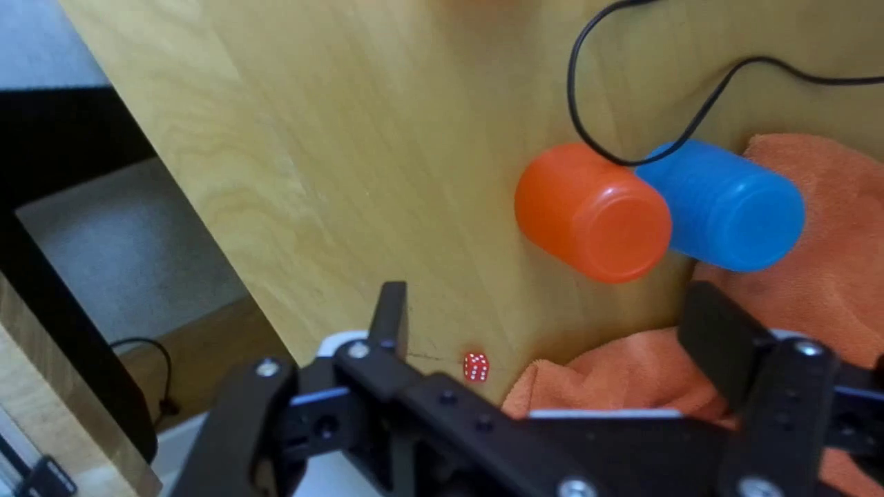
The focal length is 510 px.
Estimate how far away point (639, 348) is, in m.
0.379
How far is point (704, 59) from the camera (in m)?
0.331
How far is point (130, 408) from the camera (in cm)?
45.7
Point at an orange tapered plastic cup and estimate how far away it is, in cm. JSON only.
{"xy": [594, 215], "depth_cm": 26.5}
